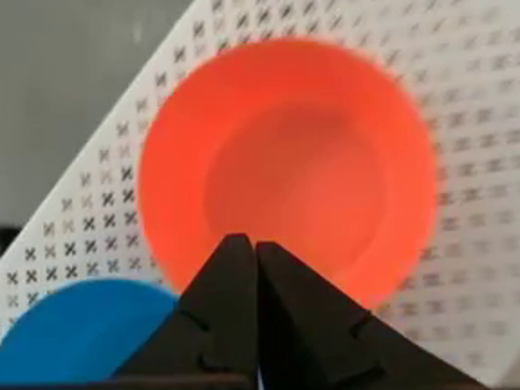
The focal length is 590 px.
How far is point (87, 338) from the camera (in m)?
0.256
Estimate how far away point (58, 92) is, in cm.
142.8
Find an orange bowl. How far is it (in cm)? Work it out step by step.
Pixel: (287, 157)
Edges: (142, 155), (433, 182)
Apparent span = √((433 - 142)² + (182 - 155)²) = 292 px
Real span ≈ 12.0 cm
Distance = focal length × real span / apparent span = 590 × 12.0 / 292 = 24.2 cm
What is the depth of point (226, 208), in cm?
26.8
